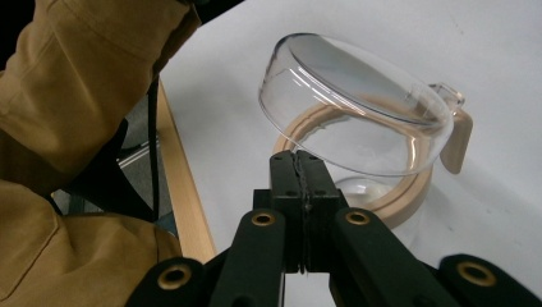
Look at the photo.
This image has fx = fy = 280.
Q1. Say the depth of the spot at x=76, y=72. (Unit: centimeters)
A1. Looks like 24.7 centimeters.

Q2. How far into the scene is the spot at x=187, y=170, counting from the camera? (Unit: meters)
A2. Depth: 0.306 meters.

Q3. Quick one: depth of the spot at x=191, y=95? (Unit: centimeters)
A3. Its depth is about 37.9 centimeters.

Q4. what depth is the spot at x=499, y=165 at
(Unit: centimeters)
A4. Its depth is about 20.0 centimeters.

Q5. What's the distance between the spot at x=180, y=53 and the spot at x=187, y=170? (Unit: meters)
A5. Looks like 0.244 meters.

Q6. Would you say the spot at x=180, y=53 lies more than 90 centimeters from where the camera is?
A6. no

